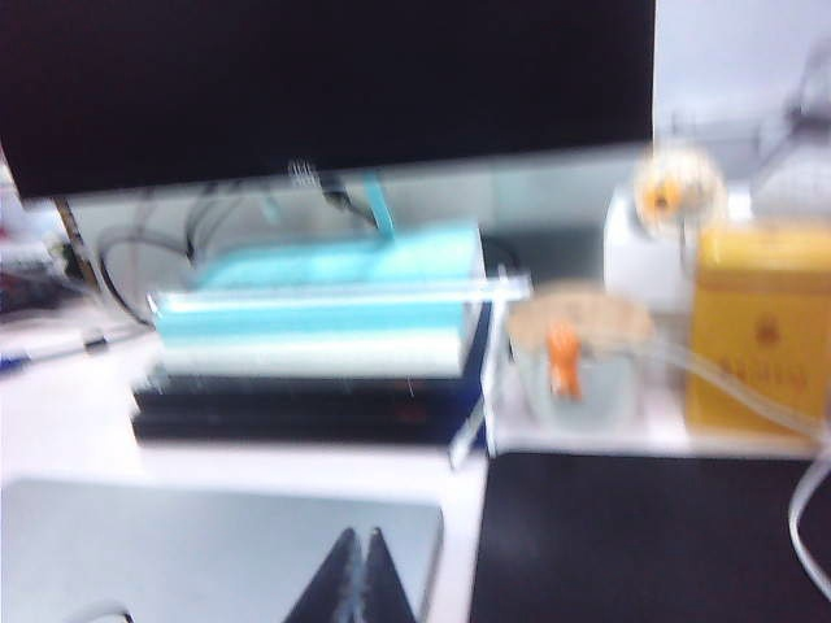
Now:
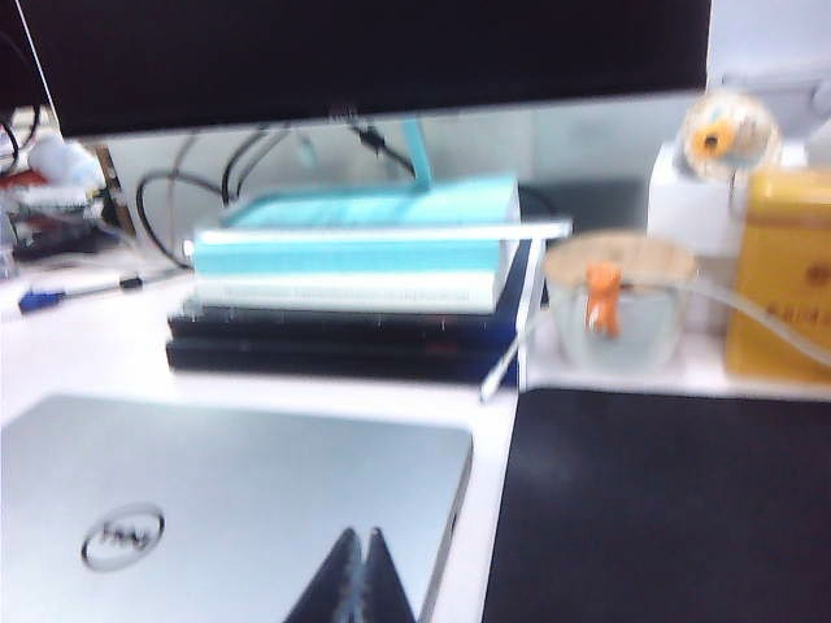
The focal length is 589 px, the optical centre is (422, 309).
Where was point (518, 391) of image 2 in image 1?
[488, 456]
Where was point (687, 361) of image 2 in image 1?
[650, 416]
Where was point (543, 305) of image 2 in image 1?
[509, 359]
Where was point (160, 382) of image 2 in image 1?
[127, 457]
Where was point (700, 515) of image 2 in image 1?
[665, 587]
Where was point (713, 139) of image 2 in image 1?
[663, 201]
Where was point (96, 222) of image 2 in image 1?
[60, 279]
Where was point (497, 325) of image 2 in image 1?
[465, 389]
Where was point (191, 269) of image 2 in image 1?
[156, 329]
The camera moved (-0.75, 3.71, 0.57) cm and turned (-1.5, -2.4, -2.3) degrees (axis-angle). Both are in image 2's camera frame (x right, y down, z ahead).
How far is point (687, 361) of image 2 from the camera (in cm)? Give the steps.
Match in image 1: (650, 416)
Lens distortion: small
Without the rotation = (650, 416) rotated by (1.5, 2.4, 2.3) degrees = (673, 411)
Shift in y = 411 - 361 = 50 px
Pixels from centre = 411 - 309 = 102 px
Depth = (focal length * move down - pixels from centre * move ahead) / shift = (589 * 3.71 - 102 * 0.57) / 50 = (2185.19 - 58.14) / 50 = 2127.05 / 50 = 42.5 cm
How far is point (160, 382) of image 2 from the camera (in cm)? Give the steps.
Match in image 1: (127, 457)
Lens distortion: small
Without the rotation = (127, 457) rotated by (1.5, 2.4, 2.3) degrees = (154, 427)
Shift in y = 427 - 382 = 45 px
Pixels from centre = 427 - 309 = 118 px
Depth = (focal length * move down - pixels from centre * move ahead) / shift = (589 * 3.71 - 118 * 0.57) / 45 = (2185.19 - 67.26) / 45 = 2117.93 / 45 = 47.1 cm
